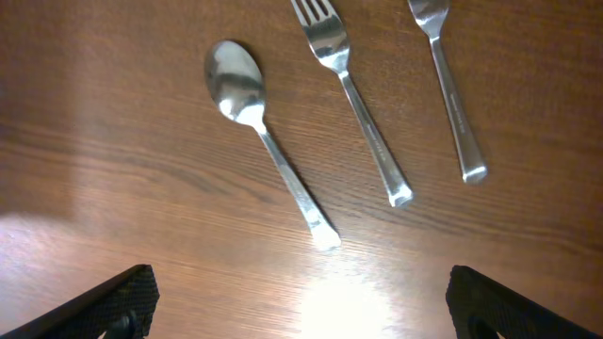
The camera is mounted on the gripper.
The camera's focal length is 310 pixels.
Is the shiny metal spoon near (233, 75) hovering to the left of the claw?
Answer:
yes
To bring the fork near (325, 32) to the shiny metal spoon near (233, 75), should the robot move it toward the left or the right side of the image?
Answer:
left
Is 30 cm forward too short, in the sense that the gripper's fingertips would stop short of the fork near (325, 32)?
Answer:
no
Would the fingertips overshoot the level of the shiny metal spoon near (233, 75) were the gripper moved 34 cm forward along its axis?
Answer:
yes
